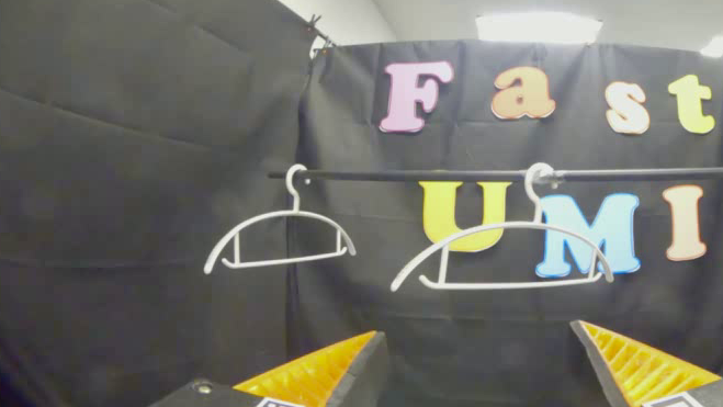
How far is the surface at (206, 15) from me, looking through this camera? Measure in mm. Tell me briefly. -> The surface at (206, 15) lies at roughly 1000 millimeters from the camera.
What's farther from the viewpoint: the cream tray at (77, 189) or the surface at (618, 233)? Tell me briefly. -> I can't answer that: there isn't a cream tray in the photo.
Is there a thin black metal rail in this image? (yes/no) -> Yes.
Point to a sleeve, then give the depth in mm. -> The camera can't see the sleeve from here.
